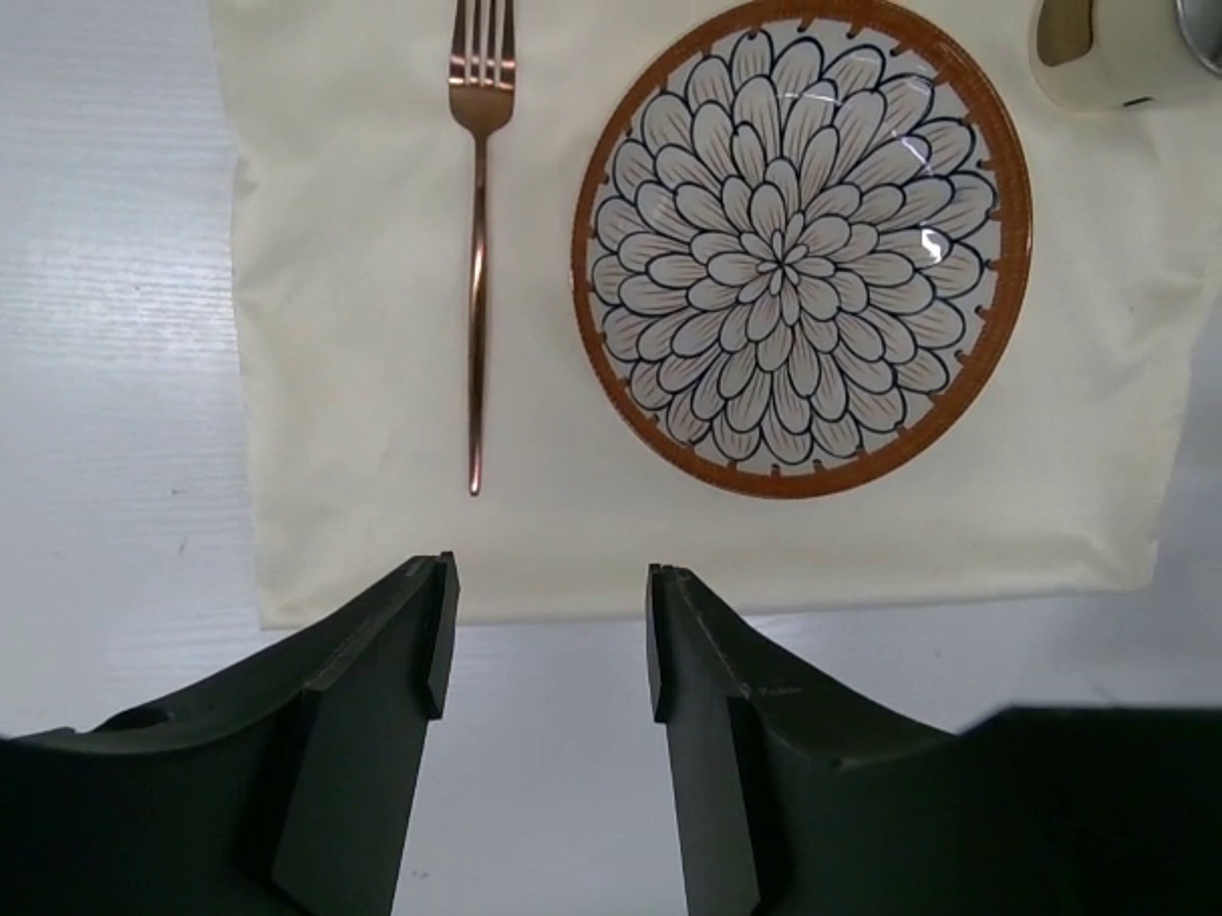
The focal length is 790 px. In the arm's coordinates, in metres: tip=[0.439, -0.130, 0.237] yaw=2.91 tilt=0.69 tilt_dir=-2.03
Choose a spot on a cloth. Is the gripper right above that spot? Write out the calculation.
Cloth: at (1035, 498)
Going straight down, the gripper lands at: (479, 424)
Offset right in the image ≈ 0.294 m
Offset up in the image ≈ -0.045 m
Image right, in the arm's axes = (cos(yaw), sin(yaw)) = (cos(2.91), sin(2.91)) = (-0.973, 0.230)
Image up, in the arm's axes = (-sin(yaw), cos(yaw)) = (-0.230, -0.973)
Move = offset right × image right + offset up × image up = 0.294 × (-0.973, 0.230) + (-0.045) × (-0.230, -0.973) = (-0.276, 0.111) m
Goal = tip + move = (0.439, -0.130) + (-0.276, 0.111) = (0.163, -0.019) m
Length of the move = √((-0.276)² + 0.111²) = 0.297 m
Lined up (within 0.02 m)? 0.297 ≥ 0.02, so no
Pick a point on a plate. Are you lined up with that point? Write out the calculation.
Plate: at (804, 220)
Going straight down, the gripper lands at: (479, 424)
Offset right in the image ≈ 0.146 m
Offset up in the image ≈ 0.091 m
Image right, in the arm's axes = (cos(yaw), sin(yaw)) = (cos(2.91), sin(2.91)) = (-0.973, 0.230)
Image up, in the arm's axes = (-sin(yaw), cos(yaw)) = (-0.230, -0.973)
Move = offset right × image right + offset up × image up = 0.146 × (-0.973, 0.230) + 0.091 × (-0.230, -0.973) = (-0.163, -0.055) m
Goal = tip + move = (0.439, -0.130) + (-0.163, -0.055) = (0.276, -0.185) m
Length of the move = √((-0.163)² + (-0.055)²) = 0.172 m
Lined up (within 0.02 m)? 0.172 ≥ 0.02, so no
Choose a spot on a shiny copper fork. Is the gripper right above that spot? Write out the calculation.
Shiny copper fork: at (482, 69)
Going straight down, the gripper lands at: (479, 424)
Offset right in the image ≈ 0.004 m
Offset up in the image ≈ 0.146 m
Image right, in the arm's axes = (cos(yaw), sin(yaw)) = (cos(2.91), sin(2.91)) = (-0.973, 0.230)
Image up, in the arm's axes = (-sin(yaw), cos(yaw)) = (-0.230, -0.973)
Move = offset right × image right + offset up × image up = 0.004 × (-0.973, 0.230) + 0.146 × (-0.230, -0.973) = (-0.037, -0.141) m
Goal = tip + move = (0.439, -0.130) + (-0.037, -0.141) = (0.402, -0.271) m
Length of the move = √((-0.037)² + (-0.141)²) = 0.146 m
Lined up (within 0.02 m)? 0.146 ≥ 0.02, so no
